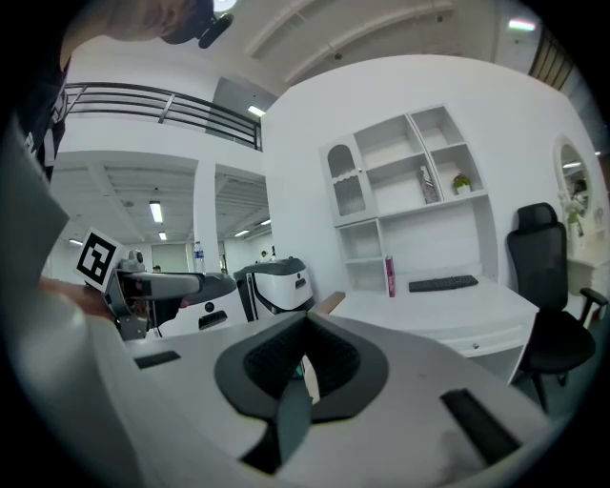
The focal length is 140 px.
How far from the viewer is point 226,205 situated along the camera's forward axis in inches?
137.93

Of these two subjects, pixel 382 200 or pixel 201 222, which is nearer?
pixel 382 200

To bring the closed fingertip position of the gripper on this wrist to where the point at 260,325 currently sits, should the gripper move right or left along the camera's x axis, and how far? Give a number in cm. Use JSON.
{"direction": "left", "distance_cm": 2.2}

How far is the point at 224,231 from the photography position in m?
5.719

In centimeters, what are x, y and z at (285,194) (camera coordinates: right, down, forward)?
(-26.3, -57.4, 180.7)

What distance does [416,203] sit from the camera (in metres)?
0.902

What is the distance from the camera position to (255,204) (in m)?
3.868

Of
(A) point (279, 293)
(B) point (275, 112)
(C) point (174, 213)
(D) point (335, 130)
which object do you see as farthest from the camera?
(C) point (174, 213)

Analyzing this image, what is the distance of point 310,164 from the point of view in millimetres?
1521

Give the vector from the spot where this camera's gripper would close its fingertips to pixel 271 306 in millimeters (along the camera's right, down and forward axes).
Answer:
(-282, 513, 1014)

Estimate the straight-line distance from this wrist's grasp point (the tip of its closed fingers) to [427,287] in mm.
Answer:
1046

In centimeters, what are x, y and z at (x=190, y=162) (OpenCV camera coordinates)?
(-140.3, -93.1, 133.9)

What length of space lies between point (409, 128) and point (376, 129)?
24.4cm

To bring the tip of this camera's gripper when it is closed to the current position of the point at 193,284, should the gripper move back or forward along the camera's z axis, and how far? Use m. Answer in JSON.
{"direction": "forward", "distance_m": 0.049}

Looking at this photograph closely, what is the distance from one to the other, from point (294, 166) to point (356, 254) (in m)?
1.274

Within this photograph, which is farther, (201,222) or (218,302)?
(201,222)

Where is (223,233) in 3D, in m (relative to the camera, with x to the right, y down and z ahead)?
(-3.640, -0.225, 5.849)

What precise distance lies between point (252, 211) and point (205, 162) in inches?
116.10

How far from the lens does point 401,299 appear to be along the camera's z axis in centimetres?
72.3

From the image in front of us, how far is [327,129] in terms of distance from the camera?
1.342 meters

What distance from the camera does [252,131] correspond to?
2290 millimetres

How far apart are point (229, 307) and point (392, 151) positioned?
1632 mm

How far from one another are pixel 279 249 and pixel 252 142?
202.5 centimetres

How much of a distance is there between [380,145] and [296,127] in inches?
46.94

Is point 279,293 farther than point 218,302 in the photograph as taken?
Yes

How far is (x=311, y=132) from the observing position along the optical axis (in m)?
1.480

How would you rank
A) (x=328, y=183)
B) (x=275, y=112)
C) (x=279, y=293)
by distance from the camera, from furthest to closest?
1. (x=275, y=112)
2. (x=279, y=293)
3. (x=328, y=183)
